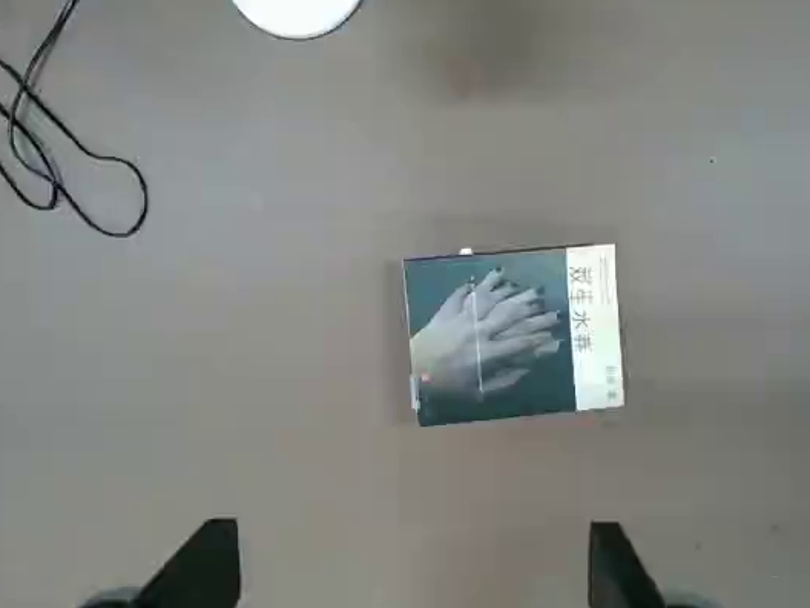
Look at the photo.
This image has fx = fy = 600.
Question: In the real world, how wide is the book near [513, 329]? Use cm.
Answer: Approximately 21.0 centimetres.

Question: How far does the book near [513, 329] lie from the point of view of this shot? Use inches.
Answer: Depth: 23.1 inches.

